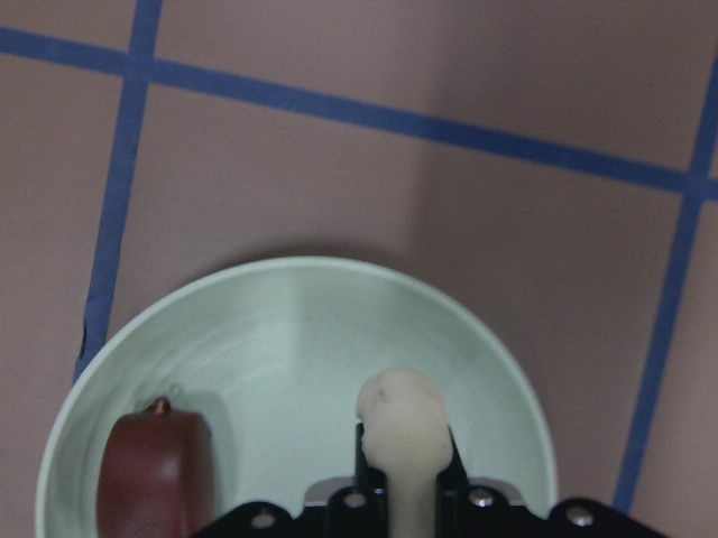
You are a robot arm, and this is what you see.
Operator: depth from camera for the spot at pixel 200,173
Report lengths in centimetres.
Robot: 21.1 cm
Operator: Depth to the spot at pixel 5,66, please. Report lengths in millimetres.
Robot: 202 mm
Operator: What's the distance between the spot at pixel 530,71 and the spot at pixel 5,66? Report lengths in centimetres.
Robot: 21.2 cm
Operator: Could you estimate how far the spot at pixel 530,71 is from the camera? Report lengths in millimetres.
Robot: 219 mm
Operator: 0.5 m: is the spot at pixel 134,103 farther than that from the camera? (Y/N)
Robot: N
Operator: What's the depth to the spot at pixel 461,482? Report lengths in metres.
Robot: 0.123 m
